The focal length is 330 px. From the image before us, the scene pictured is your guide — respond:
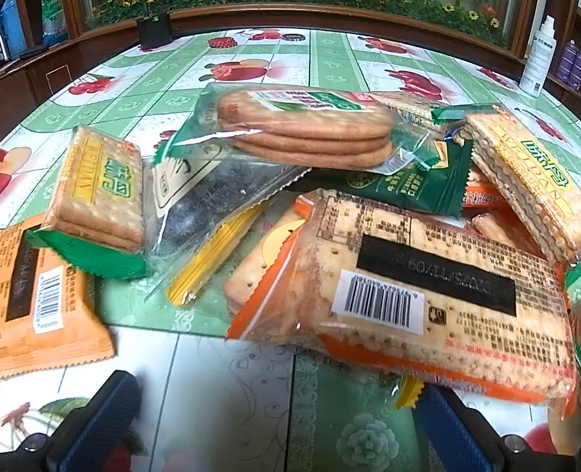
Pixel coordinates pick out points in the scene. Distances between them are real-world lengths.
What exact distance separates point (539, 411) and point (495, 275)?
7.2cm

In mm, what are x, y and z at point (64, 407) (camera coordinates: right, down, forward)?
(-90, 64, 91)

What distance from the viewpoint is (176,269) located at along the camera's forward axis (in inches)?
5.50

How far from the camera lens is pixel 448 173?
0.12 meters

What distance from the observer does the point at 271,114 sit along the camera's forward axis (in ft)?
0.36

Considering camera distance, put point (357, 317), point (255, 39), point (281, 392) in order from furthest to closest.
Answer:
point (255, 39) > point (281, 392) > point (357, 317)

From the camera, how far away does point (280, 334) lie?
9.0cm

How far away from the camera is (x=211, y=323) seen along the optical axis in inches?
4.83

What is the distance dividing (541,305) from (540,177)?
0.06m

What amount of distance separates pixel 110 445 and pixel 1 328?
0.251 ft

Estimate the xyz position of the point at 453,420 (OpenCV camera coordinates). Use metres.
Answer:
(0.047, 0.049, 0.072)

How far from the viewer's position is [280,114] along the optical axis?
110 mm

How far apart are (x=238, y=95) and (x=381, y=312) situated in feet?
0.34

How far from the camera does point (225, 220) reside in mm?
121

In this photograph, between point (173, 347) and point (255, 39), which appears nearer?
point (173, 347)

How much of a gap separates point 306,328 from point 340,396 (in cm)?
3.9

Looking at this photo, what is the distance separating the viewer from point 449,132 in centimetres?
14.7

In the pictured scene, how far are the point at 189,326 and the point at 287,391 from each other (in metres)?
0.05

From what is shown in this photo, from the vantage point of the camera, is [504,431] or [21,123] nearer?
[504,431]

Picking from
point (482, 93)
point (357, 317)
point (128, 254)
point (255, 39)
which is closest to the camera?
point (357, 317)

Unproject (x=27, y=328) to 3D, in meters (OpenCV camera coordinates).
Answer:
(-0.106, 0.033, 0.095)

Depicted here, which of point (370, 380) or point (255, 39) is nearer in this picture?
point (370, 380)

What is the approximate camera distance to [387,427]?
0.314 feet
